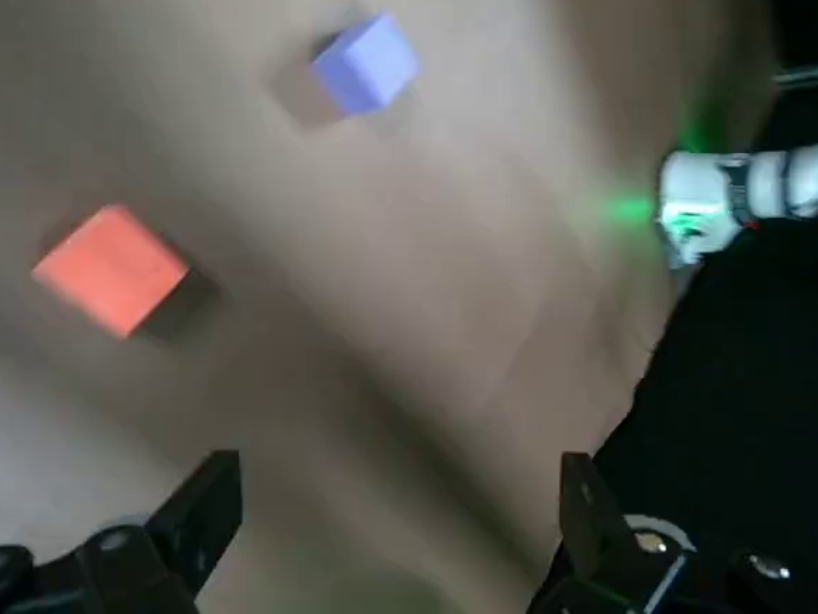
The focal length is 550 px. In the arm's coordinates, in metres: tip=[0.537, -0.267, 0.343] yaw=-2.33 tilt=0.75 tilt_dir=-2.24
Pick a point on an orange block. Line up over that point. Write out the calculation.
Orange block: pixel (111, 267)
Spot straight below the gripper: (116, 330)
Offset right in the image ≈ -0.013 m
Offset up in the image ≈ 0.050 m
Image right, in the arm's axes = (cos(yaw), sin(yaw)) = (cos(-2.33), sin(-2.33)) = (-0.688, -0.725)
Image up, in the arm's axes = (-sin(yaw), cos(yaw)) = (0.725, -0.688)
Move = offset right · image right + offset up · image up = -0.013 · (-0.688, -0.725) + 0.050 · (0.725, -0.688) = (0.045, -0.025) m
New position = tip + move = (0.537, -0.267) + (0.045, -0.025) = (0.582, -0.292) m
Distance to move = √(0.045² + (-0.025)²) = 0.051 m
Lined up before moving (within 0.02 m)? 0.051 ≥ 0.02, so no
